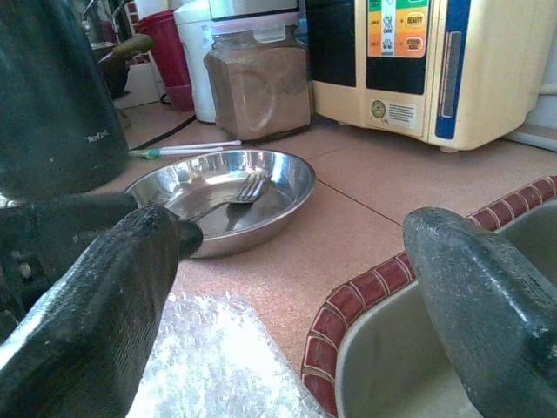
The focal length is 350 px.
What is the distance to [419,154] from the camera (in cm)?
36.6

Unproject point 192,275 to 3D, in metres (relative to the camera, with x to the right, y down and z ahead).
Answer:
(-0.058, 0.050, 0.238)

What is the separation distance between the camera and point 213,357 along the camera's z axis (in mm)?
129

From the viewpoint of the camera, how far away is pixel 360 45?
359mm

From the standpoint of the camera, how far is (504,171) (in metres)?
0.312

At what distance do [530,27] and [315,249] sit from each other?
10.30 inches

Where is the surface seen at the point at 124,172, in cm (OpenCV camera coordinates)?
(-18.5, -3.7, 41.8)

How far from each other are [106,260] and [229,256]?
7.42 inches

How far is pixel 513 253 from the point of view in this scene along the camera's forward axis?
0.068 meters

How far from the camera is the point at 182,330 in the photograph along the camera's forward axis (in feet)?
0.467

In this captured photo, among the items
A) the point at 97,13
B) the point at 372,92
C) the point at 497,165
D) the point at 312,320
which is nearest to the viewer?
the point at 312,320

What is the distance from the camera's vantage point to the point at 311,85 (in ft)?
1.463

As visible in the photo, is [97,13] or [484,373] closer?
[484,373]

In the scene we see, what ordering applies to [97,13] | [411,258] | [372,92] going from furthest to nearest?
[97,13], [372,92], [411,258]

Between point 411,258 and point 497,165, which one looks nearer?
point 411,258

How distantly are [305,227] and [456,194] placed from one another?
0.132m

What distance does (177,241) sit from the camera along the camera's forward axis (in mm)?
99

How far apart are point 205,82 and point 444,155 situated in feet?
1.178

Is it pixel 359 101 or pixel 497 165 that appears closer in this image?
pixel 497 165

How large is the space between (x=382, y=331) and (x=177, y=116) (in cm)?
55.7

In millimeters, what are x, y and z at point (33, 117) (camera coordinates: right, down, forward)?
(-241, -84, 340)

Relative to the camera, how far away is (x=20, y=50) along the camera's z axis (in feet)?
1.048

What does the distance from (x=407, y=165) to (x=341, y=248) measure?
0.152 metres
